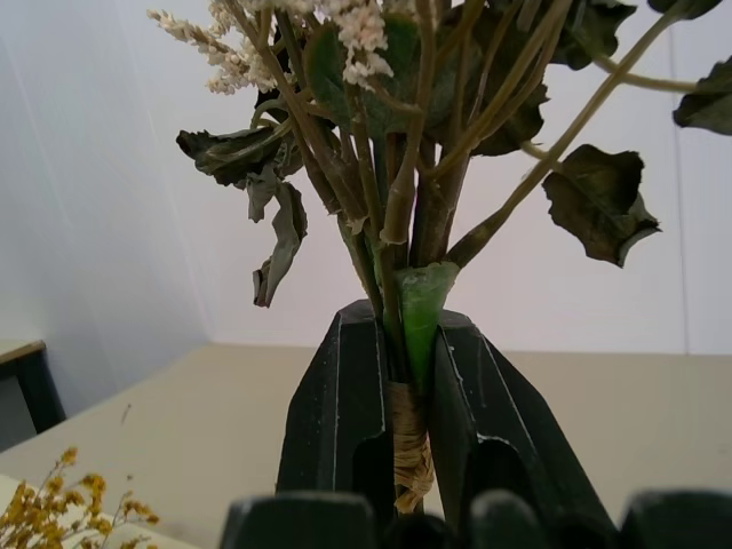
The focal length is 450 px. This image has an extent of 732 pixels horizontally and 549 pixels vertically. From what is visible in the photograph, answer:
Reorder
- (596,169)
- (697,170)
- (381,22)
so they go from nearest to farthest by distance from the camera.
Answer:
(381,22)
(596,169)
(697,170)

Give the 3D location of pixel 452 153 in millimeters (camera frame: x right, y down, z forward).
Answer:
(15, -20, 75)

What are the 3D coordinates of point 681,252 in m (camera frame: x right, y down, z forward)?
(0.342, -0.023, 0.476)

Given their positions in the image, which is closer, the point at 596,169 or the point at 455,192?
the point at 455,192

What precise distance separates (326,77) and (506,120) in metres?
0.032

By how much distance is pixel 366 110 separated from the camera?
0.240 feet

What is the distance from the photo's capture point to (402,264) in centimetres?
8.0

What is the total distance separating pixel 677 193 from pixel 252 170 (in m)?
0.507

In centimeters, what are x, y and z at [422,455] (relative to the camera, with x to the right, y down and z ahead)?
(1.2, 3.6, 8.9)

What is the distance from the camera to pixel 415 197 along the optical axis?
79 millimetres

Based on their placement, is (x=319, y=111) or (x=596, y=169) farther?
(x=596, y=169)

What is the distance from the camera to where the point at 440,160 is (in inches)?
3.04

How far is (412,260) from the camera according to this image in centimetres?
8.0

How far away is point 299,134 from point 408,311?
0.038 meters

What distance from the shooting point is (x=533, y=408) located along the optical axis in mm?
66

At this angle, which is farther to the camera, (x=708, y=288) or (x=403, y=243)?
(x=708, y=288)

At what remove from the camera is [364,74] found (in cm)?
6.8

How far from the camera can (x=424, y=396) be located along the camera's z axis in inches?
3.30

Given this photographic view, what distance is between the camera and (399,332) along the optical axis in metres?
0.082

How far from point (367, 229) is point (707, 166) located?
1.672ft

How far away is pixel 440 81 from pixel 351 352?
47 millimetres

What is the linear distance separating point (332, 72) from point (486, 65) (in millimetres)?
25

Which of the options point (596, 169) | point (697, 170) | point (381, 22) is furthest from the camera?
point (697, 170)
